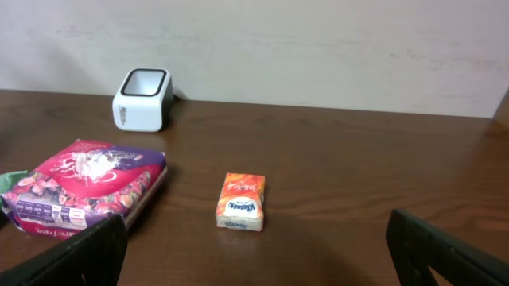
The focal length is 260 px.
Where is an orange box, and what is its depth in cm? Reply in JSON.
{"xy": [239, 211], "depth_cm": 28.6}
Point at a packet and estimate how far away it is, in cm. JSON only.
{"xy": [98, 181], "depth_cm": 27.6}
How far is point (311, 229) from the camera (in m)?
0.30
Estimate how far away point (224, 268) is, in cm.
25.7
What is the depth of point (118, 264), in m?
0.09
